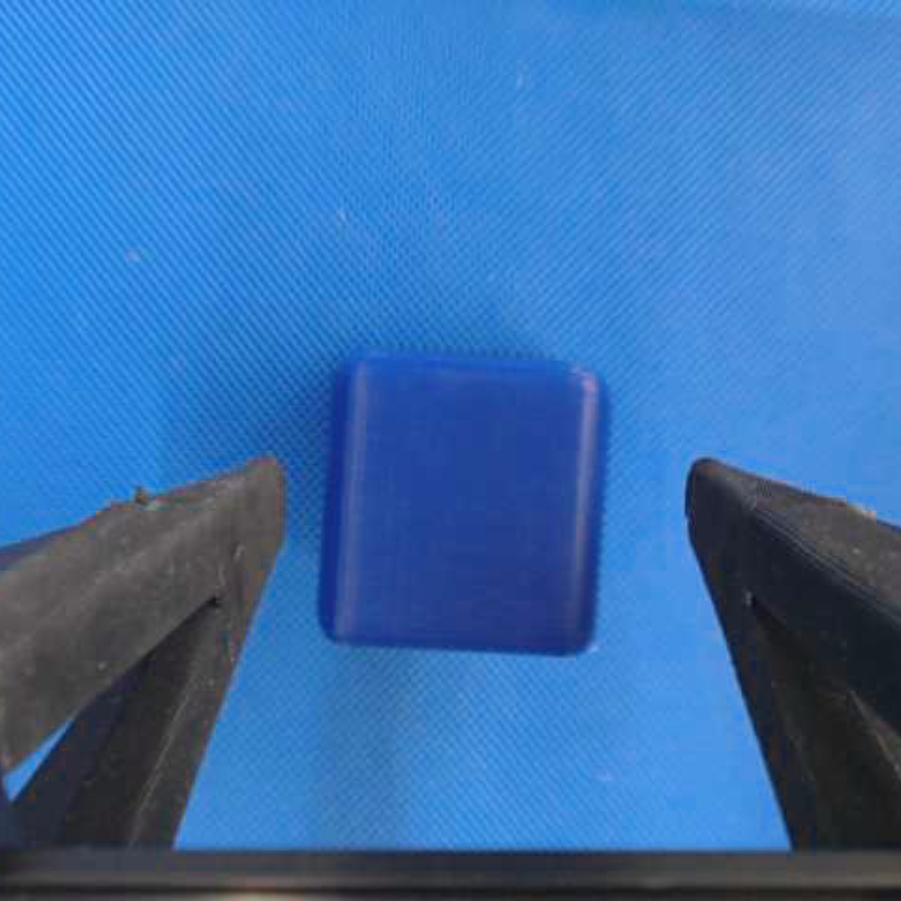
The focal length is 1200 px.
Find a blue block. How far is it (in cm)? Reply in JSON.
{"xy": [468, 460], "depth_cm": 15.1}
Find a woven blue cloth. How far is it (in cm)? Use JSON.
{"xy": [793, 216], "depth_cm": 19.4}
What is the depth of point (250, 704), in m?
0.192
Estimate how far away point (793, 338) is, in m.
0.195
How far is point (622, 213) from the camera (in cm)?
19.1
